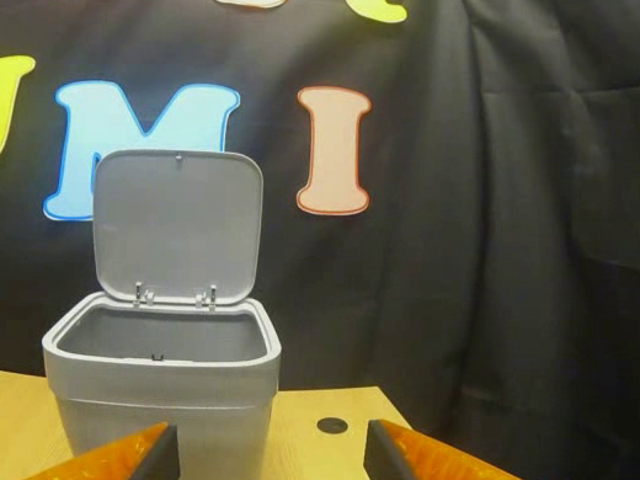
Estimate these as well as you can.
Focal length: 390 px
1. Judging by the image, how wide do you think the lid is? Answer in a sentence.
The lid has a width of 202 millimeters.
